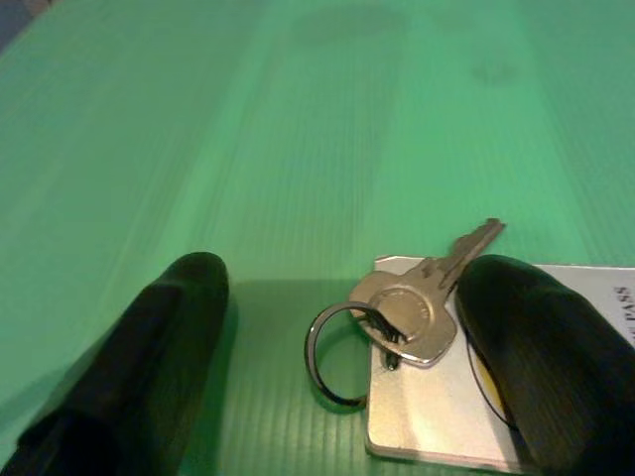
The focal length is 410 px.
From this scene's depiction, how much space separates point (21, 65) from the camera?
0.693 feet

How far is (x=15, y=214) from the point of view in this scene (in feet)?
0.480

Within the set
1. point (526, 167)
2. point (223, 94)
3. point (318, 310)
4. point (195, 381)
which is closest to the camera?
point (195, 381)

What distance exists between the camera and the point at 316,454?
3.62 inches

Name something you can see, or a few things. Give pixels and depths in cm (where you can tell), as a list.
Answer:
- keys [417,306]: 10.0 cm
- white tag [437,426]: 8.7 cm
- key ring [331,352]

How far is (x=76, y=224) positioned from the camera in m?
0.140

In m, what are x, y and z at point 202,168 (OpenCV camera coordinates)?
(-0.044, -0.026, 0.150)

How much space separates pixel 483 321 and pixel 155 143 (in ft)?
0.453

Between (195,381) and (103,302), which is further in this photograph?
(103,302)

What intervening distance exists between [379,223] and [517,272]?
49 mm

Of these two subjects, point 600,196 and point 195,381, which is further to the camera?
point 600,196

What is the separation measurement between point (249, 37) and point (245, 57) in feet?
0.057

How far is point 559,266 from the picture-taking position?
0.355 feet

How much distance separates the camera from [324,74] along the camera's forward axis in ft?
0.578

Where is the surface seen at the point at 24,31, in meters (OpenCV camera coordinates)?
(-0.174, -0.122, 0.234)

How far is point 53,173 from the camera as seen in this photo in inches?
6.20

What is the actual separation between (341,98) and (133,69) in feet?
0.358

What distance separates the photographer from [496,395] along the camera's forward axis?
89 mm
